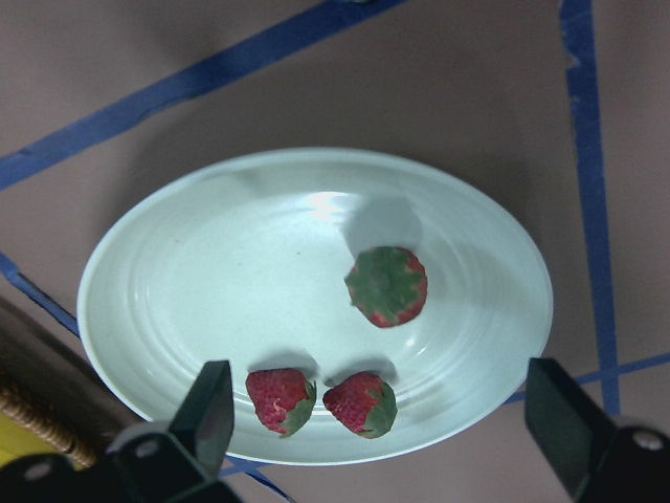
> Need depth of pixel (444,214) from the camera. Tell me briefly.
About 18.1cm.
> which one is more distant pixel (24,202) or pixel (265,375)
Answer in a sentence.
It would be pixel (265,375).
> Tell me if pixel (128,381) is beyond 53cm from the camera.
no
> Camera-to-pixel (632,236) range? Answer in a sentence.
Pixel (632,236) sits about 21.1cm away.
